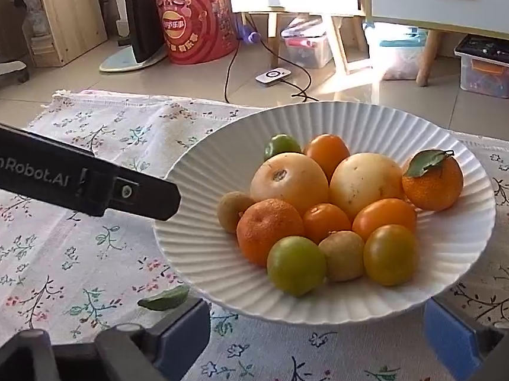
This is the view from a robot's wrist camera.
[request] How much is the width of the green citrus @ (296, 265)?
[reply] Roughly 3 cm
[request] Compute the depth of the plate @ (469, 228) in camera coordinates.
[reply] Roughly 24 cm
